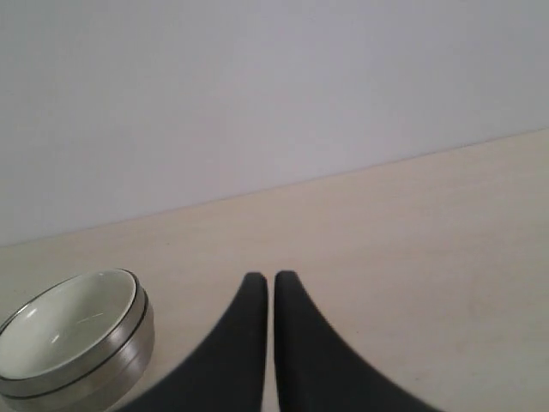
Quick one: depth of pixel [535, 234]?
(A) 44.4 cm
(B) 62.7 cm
(A) 44.4 cm
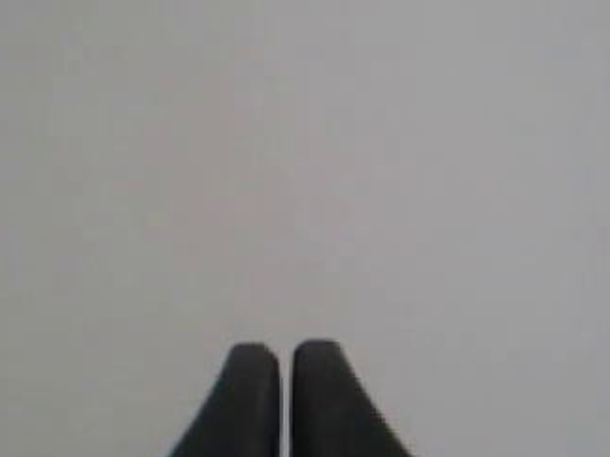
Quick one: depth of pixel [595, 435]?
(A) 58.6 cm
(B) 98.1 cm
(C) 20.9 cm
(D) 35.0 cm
(D) 35.0 cm
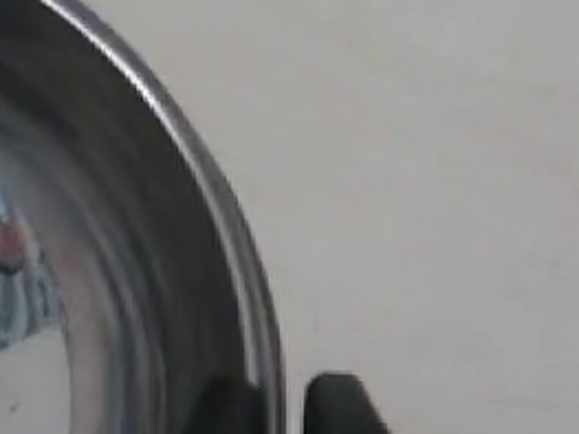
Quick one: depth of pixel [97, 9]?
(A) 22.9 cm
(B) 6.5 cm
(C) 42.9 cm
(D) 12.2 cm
(A) 22.9 cm
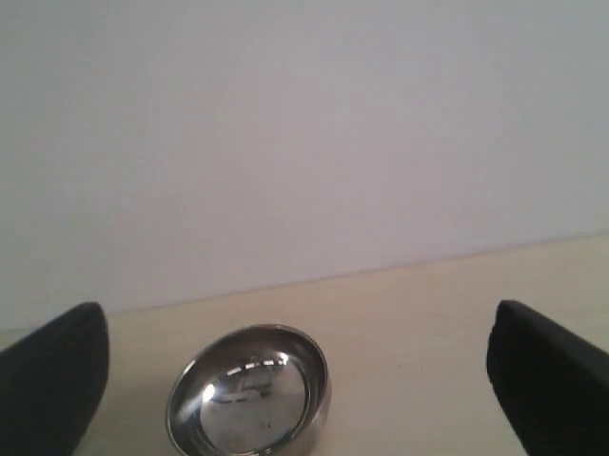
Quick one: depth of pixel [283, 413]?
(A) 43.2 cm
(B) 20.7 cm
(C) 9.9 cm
(A) 43.2 cm
